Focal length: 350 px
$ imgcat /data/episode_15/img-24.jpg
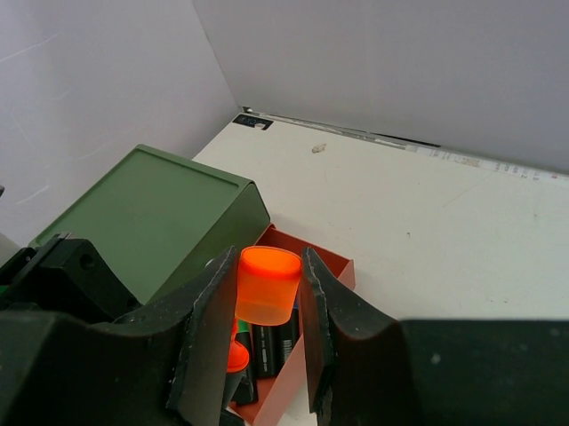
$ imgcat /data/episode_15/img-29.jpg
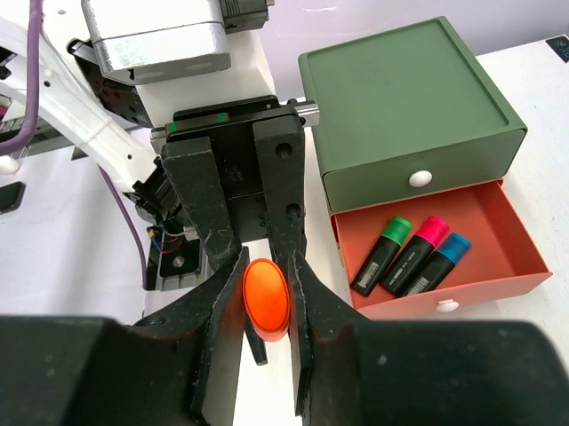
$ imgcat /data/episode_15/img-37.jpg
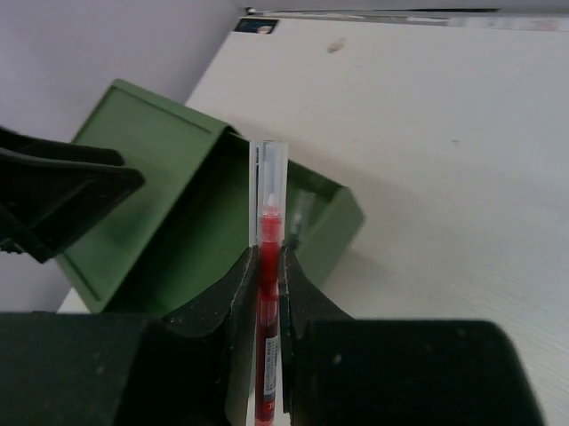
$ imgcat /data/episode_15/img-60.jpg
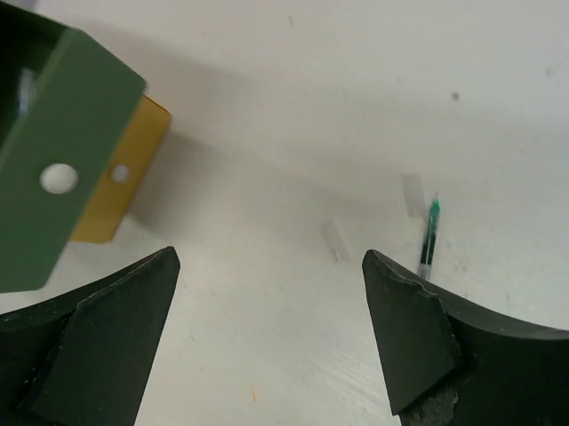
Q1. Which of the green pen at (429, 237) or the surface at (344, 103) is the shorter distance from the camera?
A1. It's the green pen at (429, 237).

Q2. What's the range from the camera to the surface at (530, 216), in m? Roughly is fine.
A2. Depth: 0.28 metres.

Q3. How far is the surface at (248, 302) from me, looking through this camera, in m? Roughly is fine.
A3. That's 0.36 metres.

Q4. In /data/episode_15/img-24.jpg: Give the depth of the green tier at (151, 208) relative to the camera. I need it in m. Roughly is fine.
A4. Close to 0.37 metres.

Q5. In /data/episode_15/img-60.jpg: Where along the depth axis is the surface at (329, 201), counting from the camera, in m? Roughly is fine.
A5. I'd say 0.35 metres.

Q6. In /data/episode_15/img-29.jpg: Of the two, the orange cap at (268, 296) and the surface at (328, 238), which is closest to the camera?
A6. The orange cap at (268, 296) is closer to the camera.

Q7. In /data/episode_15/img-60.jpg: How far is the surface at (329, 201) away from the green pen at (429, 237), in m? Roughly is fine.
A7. That's roughly 0.10 metres.

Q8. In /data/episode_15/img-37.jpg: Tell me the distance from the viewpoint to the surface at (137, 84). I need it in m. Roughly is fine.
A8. 0.65 metres or so.

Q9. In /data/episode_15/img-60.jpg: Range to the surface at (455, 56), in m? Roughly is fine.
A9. Around 0.32 metres.

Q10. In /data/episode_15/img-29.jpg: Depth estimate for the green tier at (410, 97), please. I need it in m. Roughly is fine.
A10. The depth is 0.36 metres.

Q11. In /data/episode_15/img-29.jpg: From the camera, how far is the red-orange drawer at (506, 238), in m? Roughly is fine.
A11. Around 0.38 metres.

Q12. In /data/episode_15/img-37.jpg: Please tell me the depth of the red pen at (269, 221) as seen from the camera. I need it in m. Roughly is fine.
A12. The red pen at (269, 221) sits about 0.15 metres away.

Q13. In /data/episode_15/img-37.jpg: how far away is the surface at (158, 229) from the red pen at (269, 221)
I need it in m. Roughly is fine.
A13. 0.16 metres

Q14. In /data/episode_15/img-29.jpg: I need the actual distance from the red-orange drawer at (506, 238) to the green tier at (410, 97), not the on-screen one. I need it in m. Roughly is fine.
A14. Roughly 0.19 metres in a straight line.

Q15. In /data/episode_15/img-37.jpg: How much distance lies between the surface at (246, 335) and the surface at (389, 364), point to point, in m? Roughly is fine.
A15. I get 0.08 metres.

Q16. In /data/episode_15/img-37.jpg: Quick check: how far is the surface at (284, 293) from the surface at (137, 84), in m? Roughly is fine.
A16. Looks like 0.67 metres.

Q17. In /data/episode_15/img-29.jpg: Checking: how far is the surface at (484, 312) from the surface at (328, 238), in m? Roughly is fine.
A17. 0.23 metres

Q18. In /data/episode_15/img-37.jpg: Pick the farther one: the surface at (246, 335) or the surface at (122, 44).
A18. The surface at (122, 44), by depth.

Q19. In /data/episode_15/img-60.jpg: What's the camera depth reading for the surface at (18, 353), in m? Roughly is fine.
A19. Close to 0.06 metres.

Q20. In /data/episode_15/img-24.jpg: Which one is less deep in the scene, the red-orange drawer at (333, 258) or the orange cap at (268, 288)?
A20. It's the orange cap.

